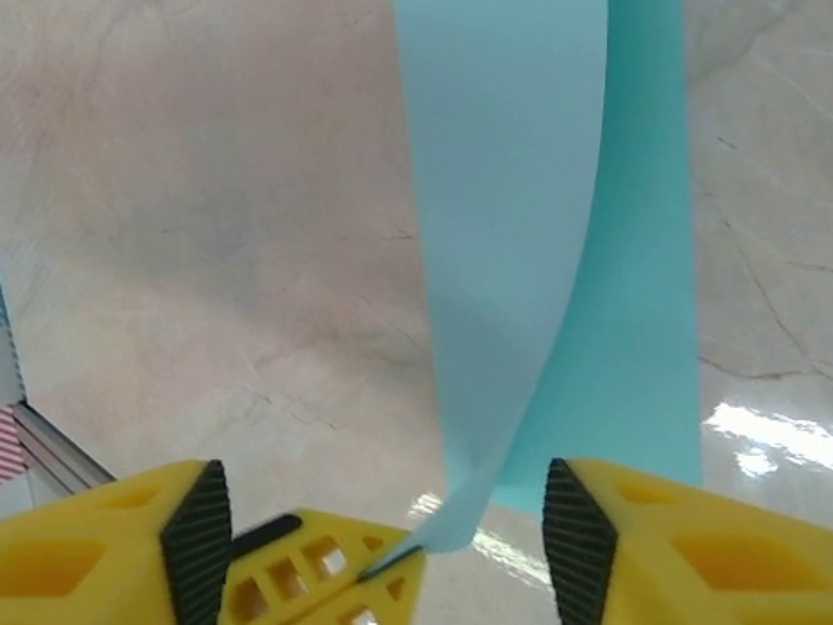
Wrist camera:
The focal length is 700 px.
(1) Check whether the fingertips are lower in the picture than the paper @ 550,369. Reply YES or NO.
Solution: YES.
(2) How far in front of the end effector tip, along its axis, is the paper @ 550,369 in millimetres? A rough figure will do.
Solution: Roughly 118 mm.
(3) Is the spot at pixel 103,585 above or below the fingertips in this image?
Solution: Below.
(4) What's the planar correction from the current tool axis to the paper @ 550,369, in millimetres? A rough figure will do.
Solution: Right: 56 mm, then down: 70 mm.
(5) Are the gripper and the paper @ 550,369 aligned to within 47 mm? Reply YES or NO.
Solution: NO.
